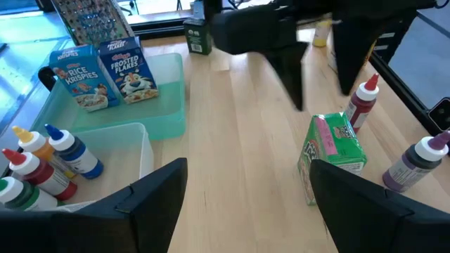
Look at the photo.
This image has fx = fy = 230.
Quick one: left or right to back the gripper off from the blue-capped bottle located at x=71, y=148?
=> right
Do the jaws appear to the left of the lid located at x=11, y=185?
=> no
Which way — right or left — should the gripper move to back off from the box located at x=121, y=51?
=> right
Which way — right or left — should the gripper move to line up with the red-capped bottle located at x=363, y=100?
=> right
